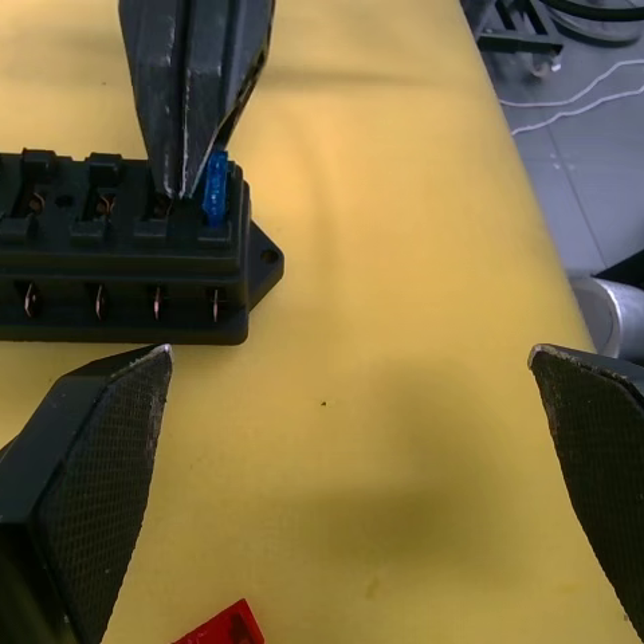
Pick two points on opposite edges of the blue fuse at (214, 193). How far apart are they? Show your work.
Actual span ≈ 1.7 cm
Edge pixels: (213, 226), (216, 152)
Span in the image = √((216 − 213)² + (226 − 152)²) = 74 px
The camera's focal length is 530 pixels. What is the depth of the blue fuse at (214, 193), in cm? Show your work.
Depth = focal length × actual span ÷ span in the image = 530 × 1.7 ÷ 74 = 12.2 cm
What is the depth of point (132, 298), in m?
0.131
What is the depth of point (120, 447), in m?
0.074
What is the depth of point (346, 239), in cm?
16.7
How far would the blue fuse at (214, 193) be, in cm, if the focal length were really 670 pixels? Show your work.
Depth = focal length × actual span ÷ span in the image = 670 × 1.7 ÷ 74 = 15.4 cm
